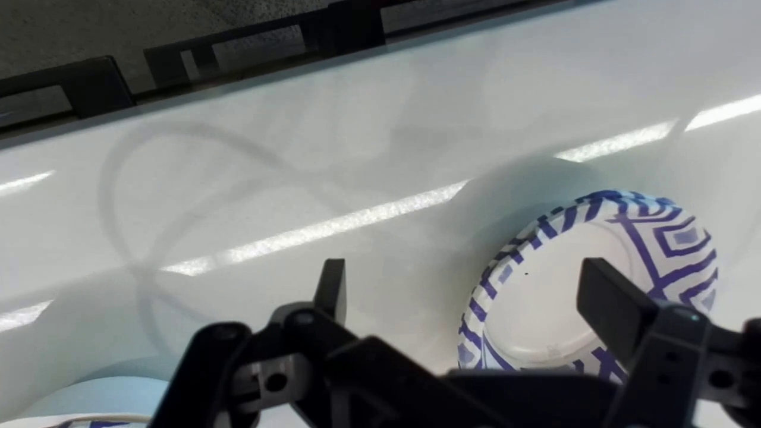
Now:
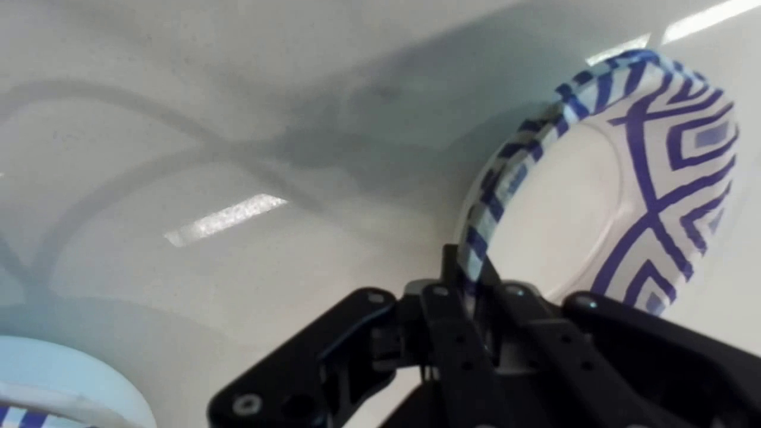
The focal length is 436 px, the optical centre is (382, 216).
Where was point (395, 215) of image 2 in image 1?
[428, 312]
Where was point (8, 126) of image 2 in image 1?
[187, 241]
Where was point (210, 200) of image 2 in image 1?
[302, 293]
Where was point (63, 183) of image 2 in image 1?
[211, 277]
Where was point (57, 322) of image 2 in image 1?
hidden
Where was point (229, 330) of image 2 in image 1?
hidden
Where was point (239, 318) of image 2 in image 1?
hidden
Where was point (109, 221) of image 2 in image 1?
[233, 303]
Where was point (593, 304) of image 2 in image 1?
on the gripper
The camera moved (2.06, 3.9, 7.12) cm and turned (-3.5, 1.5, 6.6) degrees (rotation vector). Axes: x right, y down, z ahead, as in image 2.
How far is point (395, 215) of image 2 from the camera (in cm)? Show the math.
In image 1: (428, 312)
Lens distortion: small
Without the rotation = (428, 312) rotated by (3.5, -1.5, -6.6) degrees = (425, 279)
Shift in y = 279 - 215 = 64 px
Pixels from centre = 279 - 216 = 63 px
Depth = (focal length · move down - pixels from centre · move ahead) / shift = (436 · 3.9 - 63 · 7.12) / 64 = (1700.4 - 448.56) / 64 = 1251.84 / 64 = 19.6 cm
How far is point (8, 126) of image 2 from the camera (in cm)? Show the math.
In image 1: (187, 241)
Lens distortion: small
Without the rotation = (187, 241) rotated by (3.5, -1.5, -6.6) degrees = (177, 238)
Shift in x = 177 - 8 = 169 px
Pixels from centre = 177 - 382 = -205 px
Depth = (focal length · move right - pixels from centre · move ahead) / shift = (436 · 2.06 - (-205) · 7.12) / 169 = (898.16 - (-1459.6)) / 169 = 2357.76 / 169 = 14.0 cm
